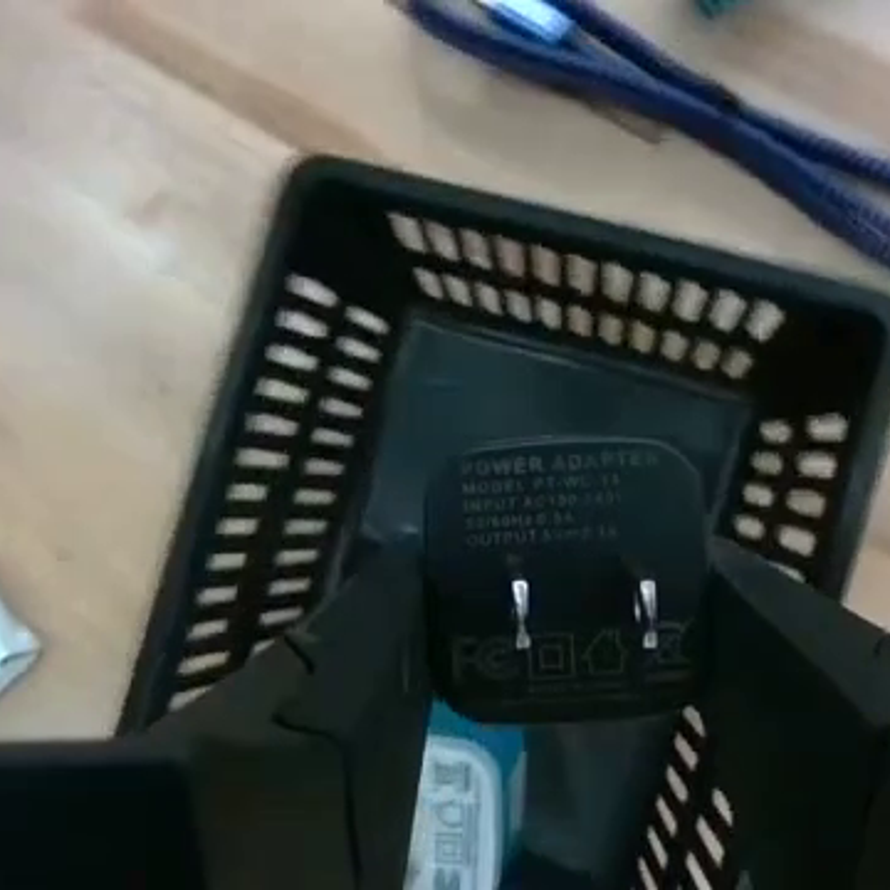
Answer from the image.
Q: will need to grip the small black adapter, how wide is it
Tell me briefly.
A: Looks like 31 millimetres.
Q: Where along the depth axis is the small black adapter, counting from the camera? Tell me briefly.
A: Its depth is about 89 millimetres.
